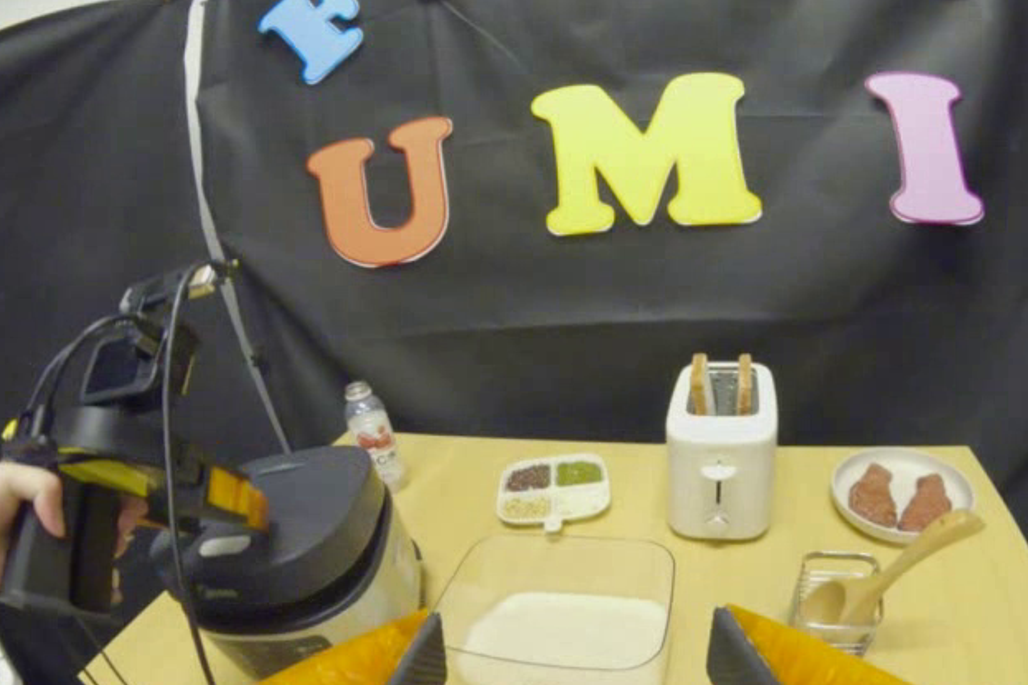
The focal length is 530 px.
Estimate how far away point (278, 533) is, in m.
0.40
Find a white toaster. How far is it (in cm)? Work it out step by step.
Pixel: (725, 443)
Edge pixels: (667, 448), (774, 448)
Span in pixels = 774 - 667 = 107 px
Actual span: about 12.1 cm
Distance = focal length * actual span / span in pixels = 530 * 12.1 / 107 = 59.9 cm
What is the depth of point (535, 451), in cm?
90.4
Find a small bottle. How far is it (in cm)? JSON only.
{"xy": [365, 406], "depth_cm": 77.4}
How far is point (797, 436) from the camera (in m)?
0.90
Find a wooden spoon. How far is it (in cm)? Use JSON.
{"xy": [842, 599], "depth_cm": 39.1}
